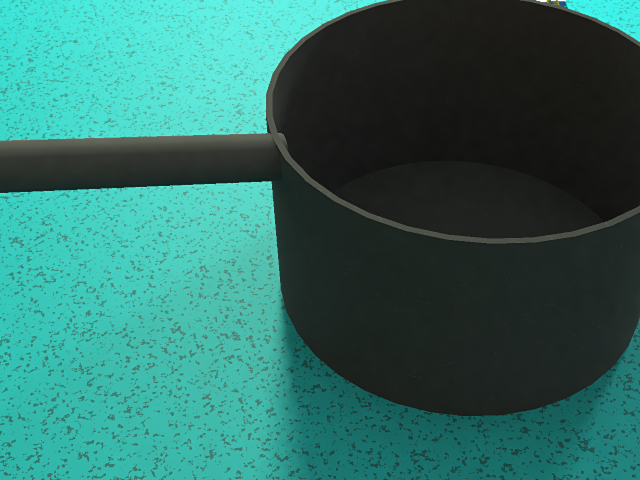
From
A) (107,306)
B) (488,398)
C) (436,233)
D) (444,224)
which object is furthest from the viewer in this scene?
(444,224)

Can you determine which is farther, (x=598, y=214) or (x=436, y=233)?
(x=598, y=214)

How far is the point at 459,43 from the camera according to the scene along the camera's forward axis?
22.84 inches

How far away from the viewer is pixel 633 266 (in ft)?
1.504

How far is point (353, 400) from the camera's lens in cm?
50.4

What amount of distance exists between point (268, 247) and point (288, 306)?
0.056m

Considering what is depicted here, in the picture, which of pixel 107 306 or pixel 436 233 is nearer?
pixel 436 233

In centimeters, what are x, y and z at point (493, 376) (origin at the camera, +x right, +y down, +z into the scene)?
(7.9, 6.2, 47.6)

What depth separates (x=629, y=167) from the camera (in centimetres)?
55.5

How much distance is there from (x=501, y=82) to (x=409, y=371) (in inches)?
7.71

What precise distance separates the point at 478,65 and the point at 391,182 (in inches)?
3.37

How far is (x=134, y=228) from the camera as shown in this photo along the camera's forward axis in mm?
597

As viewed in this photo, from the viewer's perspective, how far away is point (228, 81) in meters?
0.706

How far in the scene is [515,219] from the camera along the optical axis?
594 millimetres

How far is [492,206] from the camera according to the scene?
1.975 ft

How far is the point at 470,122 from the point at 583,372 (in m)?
0.181

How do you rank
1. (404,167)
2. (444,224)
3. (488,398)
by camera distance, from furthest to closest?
1. (404,167)
2. (444,224)
3. (488,398)

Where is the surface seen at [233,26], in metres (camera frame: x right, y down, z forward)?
(-0.063, -0.155, 0.758)

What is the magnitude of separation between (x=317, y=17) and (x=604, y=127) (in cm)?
27.5

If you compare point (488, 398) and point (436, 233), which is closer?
point (436, 233)

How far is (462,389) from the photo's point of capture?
48.3 cm

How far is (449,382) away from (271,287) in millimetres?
124

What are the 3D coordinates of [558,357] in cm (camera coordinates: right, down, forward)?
(10.9, 5.4, 47.6)
